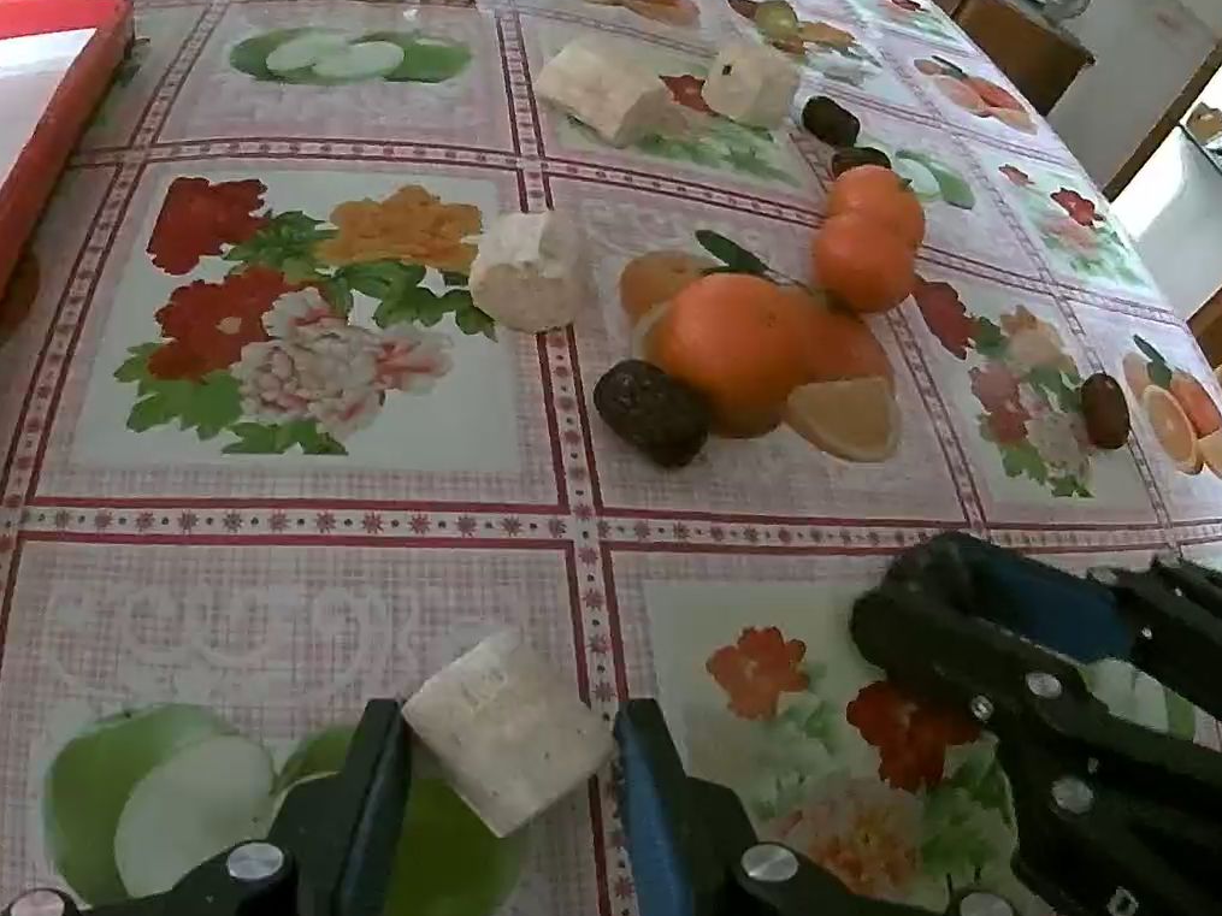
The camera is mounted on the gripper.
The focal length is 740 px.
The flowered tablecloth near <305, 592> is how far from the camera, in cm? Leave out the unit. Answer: 13.6
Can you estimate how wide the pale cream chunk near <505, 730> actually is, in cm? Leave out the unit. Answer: 2.5
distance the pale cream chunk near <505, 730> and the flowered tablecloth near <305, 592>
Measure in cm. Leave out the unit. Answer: 5.1
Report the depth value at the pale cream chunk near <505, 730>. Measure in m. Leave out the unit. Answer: 0.107
